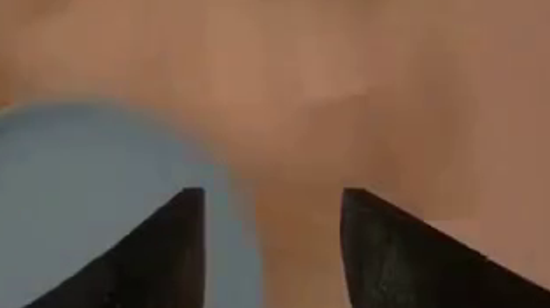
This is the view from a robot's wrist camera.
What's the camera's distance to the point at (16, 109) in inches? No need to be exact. roughly 11 inches
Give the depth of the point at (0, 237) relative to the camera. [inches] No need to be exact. roughly 11 inches
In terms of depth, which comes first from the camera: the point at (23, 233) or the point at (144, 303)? the point at (144, 303)
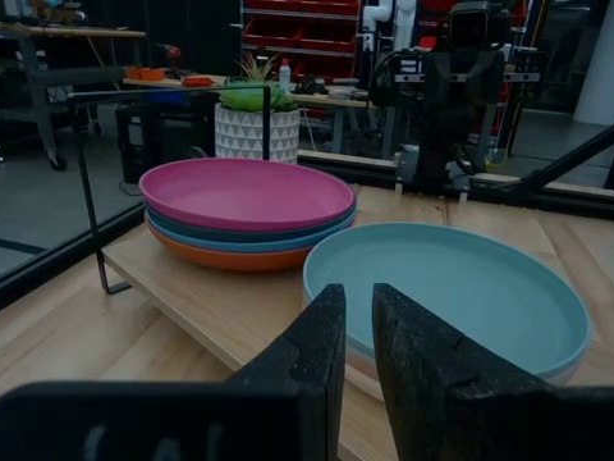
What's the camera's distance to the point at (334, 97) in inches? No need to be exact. roughly 93 inches
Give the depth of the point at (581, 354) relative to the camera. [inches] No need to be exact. roughly 9 inches
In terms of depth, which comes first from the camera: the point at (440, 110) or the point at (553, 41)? the point at (440, 110)
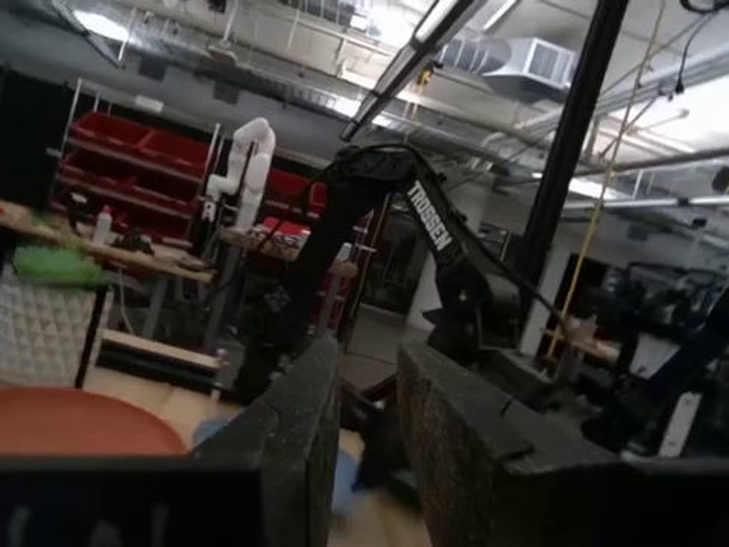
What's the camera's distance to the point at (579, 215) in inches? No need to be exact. roughly 176 inches
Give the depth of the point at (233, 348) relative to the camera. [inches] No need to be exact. roughly 29 inches
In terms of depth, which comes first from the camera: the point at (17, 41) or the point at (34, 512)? the point at (34, 512)
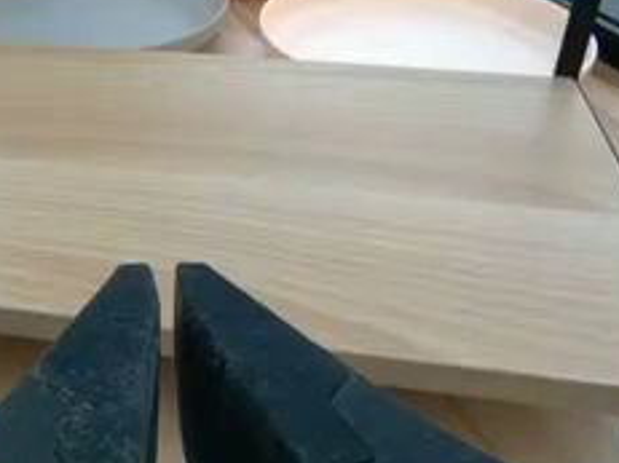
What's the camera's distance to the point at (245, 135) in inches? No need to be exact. roughly 13 inches
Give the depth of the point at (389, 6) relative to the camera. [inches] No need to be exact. roughly 23 inches
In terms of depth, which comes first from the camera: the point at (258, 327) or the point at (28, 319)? the point at (258, 327)
